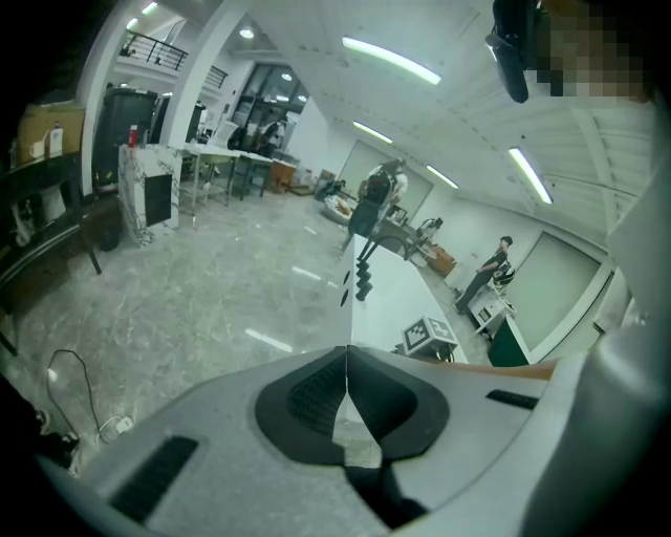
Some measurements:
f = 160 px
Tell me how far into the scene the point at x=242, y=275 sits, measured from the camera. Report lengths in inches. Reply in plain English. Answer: The point at x=242, y=275 is at a depth of 48.0 in.
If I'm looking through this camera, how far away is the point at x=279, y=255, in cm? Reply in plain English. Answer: The camera is separated from the point at x=279, y=255 by 167.8 cm.
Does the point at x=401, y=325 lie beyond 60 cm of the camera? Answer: Yes
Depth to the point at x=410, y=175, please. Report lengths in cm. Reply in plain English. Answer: From the viewpoint of this photo, the point at x=410, y=175 is 476.9 cm away.
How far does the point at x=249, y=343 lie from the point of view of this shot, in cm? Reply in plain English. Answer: Seen from the camera, the point at x=249, y=343 lies at a depth of 83.2 cm.
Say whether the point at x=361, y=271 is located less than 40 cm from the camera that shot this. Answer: No
